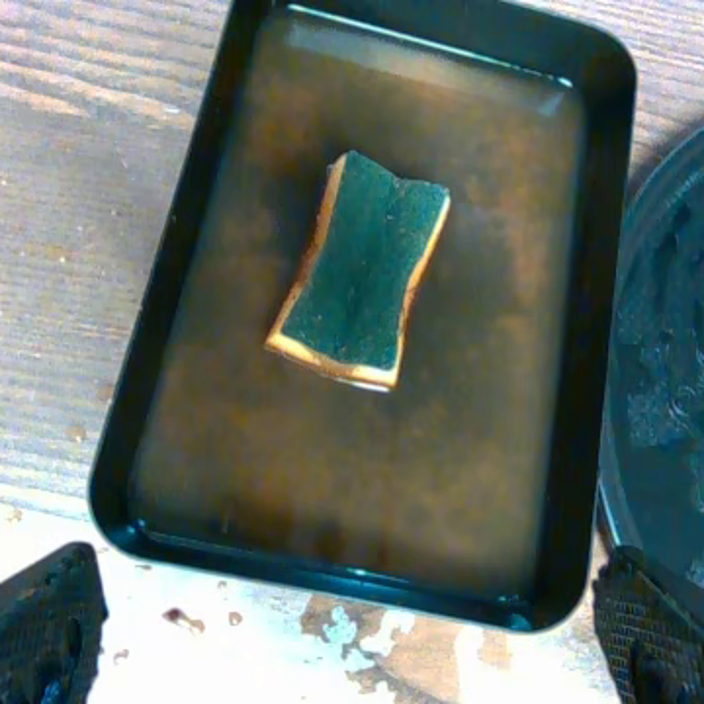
Prompt: you're the gripper. is the dark rectangular tray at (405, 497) less than 0.12m from your fingertips? Write 1 for yes and 0 for no.
Response: 0

